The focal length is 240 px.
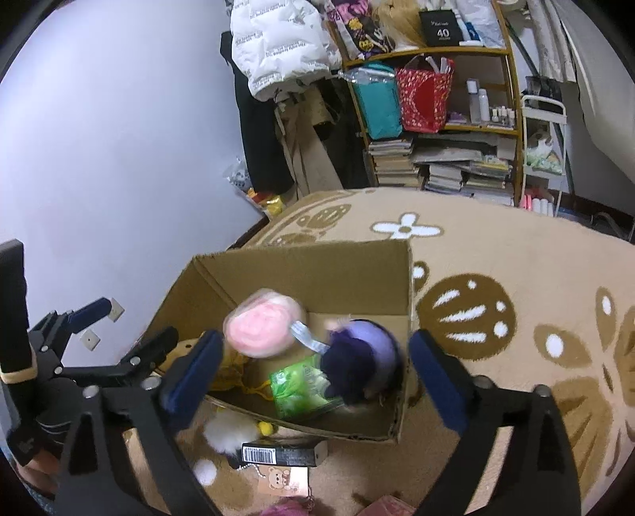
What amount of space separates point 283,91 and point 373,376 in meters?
0.968

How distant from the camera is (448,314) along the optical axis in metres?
0.235

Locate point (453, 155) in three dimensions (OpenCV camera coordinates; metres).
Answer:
(0.566, -0.447, 0.833)

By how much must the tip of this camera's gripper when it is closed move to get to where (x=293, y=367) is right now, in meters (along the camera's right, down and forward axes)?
(-0.024, 0.062, 0.088)

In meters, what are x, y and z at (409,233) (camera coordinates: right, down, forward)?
(0.142, -0.046, 0.354)

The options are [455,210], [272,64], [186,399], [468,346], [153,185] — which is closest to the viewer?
[186,399]

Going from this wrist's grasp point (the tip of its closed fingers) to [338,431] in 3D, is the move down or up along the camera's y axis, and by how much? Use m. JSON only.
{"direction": "down", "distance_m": 0.114}

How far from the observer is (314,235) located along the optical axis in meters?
0.452

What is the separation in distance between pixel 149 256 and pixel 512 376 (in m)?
1.231

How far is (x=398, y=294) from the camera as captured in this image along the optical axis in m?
0.225

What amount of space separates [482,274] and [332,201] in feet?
1.187

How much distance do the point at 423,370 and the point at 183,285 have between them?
261 mm

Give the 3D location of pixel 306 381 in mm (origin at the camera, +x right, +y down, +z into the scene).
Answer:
(-10, 106, 201)

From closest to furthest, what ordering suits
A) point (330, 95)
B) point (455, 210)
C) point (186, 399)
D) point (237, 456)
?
point (186, 399), point (237, 456), point (455, 210), point (330, 95)

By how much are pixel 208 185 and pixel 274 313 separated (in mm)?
1048

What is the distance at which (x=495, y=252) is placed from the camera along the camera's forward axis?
0.889 ft

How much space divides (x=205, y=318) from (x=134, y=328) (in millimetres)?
995

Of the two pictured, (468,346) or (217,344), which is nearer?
(217,344)

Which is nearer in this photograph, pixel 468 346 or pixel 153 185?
pixel 468 346

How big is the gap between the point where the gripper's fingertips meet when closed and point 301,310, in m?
0.155

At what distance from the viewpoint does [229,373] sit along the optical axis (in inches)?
8.79

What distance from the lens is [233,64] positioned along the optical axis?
2.415ft

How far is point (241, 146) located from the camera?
112.2cm

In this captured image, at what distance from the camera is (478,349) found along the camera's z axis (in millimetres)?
195

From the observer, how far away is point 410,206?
0.411 meters

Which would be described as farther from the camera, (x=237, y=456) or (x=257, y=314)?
(x=257, y=314)

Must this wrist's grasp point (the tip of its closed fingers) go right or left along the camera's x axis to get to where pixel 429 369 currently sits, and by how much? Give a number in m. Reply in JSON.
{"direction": "right", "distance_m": 0.042}
